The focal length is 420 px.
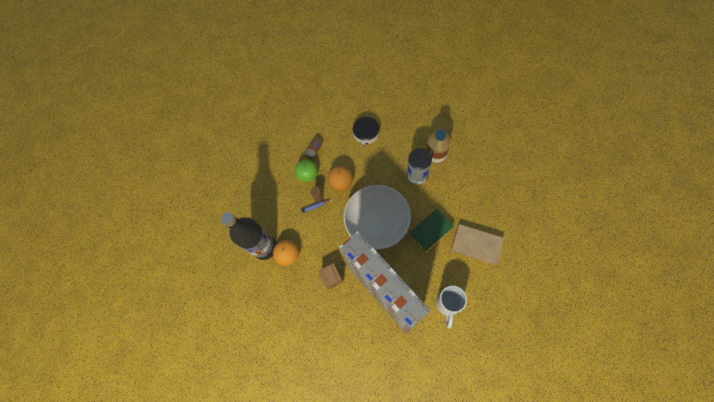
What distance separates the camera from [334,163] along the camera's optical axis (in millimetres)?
1327

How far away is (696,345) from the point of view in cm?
107.4

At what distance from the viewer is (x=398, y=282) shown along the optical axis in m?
0.865

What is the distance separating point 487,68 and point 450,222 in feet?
1.850

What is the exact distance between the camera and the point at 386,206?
125.3 cm

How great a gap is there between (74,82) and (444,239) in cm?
142.0

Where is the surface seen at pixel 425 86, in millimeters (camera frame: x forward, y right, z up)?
(1392, 227, 380)

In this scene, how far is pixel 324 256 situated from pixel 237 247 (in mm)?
269

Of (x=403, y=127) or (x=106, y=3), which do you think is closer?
(x=403, y=127)

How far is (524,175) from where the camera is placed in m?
1.262

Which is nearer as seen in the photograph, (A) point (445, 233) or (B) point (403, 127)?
(A) point (445, 233)

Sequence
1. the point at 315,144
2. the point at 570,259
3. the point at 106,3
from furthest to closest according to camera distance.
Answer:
the point at 106,3, the point at 315,144, the point at 570,259

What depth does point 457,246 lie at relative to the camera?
3.867 ft

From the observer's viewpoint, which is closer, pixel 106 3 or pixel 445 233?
pixel 445 233

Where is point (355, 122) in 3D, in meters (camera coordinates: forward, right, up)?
(1.329, -0.004, 0.249)

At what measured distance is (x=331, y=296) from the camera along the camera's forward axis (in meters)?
1.190

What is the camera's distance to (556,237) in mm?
1193

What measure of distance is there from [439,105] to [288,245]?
661 millimetres

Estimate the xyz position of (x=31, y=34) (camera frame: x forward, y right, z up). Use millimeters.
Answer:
(1610, -1253, 639)

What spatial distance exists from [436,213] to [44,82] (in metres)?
1.483

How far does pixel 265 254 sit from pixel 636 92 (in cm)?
125.2

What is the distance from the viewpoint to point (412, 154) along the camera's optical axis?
1.181 metres

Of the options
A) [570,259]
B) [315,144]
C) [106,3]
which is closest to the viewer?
[570,259]
